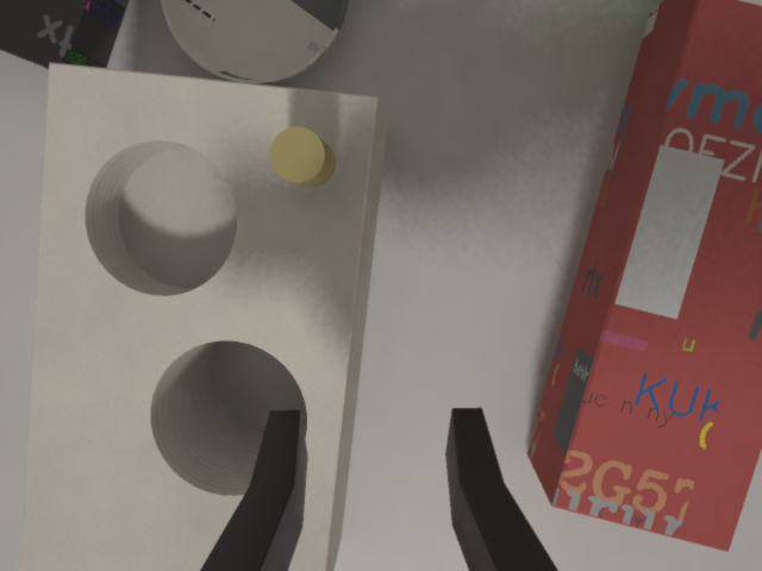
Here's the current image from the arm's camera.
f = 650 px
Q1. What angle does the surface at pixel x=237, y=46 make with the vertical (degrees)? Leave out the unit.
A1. 90

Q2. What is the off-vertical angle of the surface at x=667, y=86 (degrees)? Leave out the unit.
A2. 1

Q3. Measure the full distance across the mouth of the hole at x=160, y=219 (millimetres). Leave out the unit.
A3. 42

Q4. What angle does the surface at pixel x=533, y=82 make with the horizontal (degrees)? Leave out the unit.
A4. 0

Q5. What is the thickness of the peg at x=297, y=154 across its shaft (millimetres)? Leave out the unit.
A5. 13

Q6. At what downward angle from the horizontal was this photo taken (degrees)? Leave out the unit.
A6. 84

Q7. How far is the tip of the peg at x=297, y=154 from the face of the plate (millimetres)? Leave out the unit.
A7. 21

